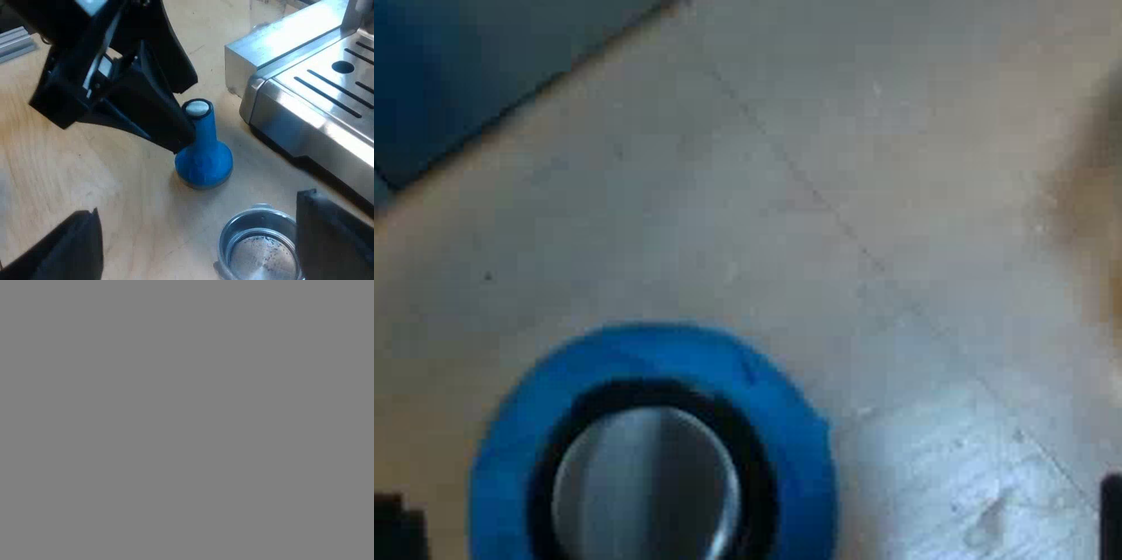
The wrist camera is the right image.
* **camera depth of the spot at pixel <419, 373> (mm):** 198
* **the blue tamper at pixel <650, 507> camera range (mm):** 127
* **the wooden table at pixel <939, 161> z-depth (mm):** 209
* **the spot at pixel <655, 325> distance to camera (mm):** 191
